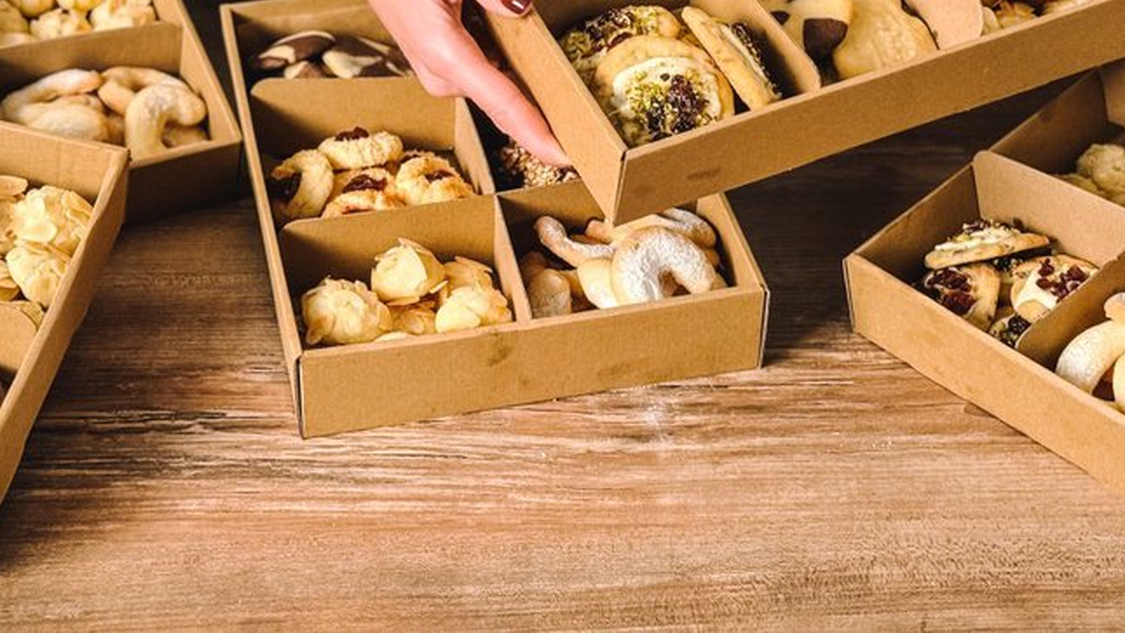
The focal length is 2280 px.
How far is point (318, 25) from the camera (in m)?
1.142
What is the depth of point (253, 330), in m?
1.031
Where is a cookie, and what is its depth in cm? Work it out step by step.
Location: (661, 88)
Endpoints: (593, 81), (731, 96)
Size in the image = √((731 − 593)² + (96 − 81)²) = 139 px
True size ≈ 5.8 cm
Depth = focal length × true size ÷ size in the image = 2280 × 5.8 ÷ 139 = 95.1 cm
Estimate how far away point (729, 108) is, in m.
0.951
